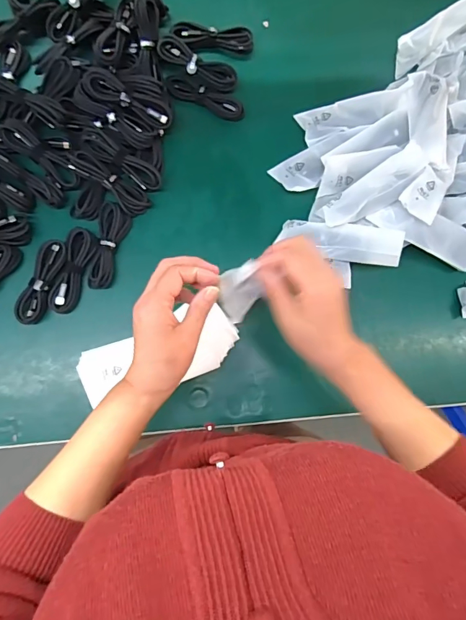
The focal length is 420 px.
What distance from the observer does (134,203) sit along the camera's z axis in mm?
541

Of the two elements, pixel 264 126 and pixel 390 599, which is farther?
pixel 264 126

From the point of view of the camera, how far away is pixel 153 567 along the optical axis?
193 millimetres

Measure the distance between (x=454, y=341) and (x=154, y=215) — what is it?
17.29 inches

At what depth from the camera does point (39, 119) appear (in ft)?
1.757

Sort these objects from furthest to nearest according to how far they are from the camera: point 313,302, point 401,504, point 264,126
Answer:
point 264,126 > point 313,302 > point 401,504

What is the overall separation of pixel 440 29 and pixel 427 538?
647mm

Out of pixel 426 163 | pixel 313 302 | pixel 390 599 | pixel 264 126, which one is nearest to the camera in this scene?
pixel 390 599

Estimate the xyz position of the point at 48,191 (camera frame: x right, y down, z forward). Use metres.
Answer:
(-0.236, -0.152, 0.533)

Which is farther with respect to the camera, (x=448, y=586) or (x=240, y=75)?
(x=240, y=75)

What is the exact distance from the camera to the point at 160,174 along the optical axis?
21.91 inches

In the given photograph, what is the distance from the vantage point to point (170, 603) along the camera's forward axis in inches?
7.16

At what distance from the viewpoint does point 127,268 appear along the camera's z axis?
0.541m

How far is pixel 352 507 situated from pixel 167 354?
0.650 ft

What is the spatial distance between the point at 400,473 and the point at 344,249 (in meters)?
0.334

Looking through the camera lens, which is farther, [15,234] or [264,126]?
[264,126]

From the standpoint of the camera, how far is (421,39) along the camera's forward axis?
1.856 ft

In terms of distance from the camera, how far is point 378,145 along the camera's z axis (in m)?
0.559

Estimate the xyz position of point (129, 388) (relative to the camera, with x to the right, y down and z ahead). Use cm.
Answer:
(-9.0, 6.9, 36.1)

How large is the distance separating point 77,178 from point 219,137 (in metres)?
0.200

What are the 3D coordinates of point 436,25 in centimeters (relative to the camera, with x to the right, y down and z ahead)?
(27.8, -39.0, 56.7)

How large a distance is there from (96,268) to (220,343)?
186 millimetres

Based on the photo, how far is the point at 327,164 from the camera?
21.06 inches
